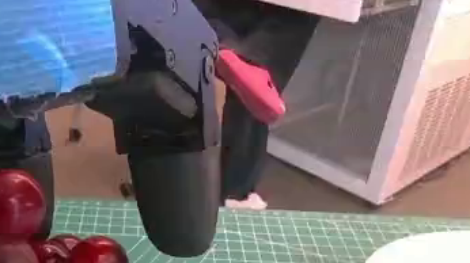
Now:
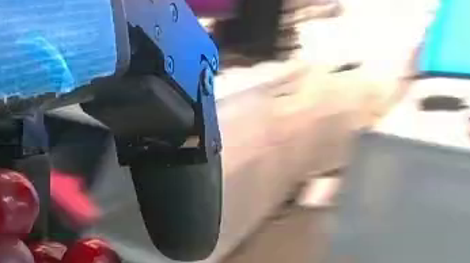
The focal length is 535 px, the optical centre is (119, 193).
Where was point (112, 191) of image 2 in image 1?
[300, 97]
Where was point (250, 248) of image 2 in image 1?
[452, 175]
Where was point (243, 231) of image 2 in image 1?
[446, 155]
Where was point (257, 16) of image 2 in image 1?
out of view
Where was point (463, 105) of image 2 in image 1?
out of view
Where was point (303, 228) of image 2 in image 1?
out of view
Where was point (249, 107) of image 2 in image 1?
out of view
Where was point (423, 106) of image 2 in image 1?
out of view
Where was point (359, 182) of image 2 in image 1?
out of view
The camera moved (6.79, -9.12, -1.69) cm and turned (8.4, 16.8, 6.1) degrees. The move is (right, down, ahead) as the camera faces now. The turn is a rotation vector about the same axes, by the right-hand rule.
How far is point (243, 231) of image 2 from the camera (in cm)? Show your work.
Same point in image 1: (446, 155)
Lens distortion: too large to triangulate
Depth ≈ 237.1 cm
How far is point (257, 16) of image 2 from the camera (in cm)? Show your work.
Same point in image 1: out of view, so can't triangulate
Depth ≈ 214.6 cm
